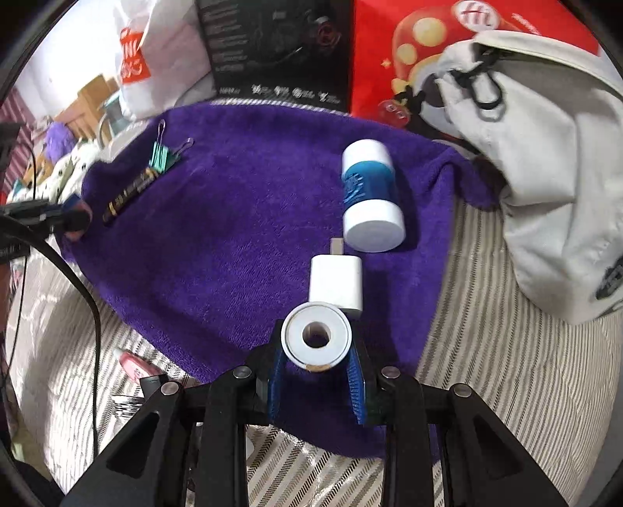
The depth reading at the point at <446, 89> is 12.2 centimeters.
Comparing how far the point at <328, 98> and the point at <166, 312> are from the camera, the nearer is the point at <166, 312>.
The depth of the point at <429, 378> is 11.9 centimeters.
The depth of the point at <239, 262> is 15.2 centimeters.
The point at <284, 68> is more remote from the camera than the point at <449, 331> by 8.0 centimeters.
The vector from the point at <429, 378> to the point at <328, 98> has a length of 28.8 centimeters.
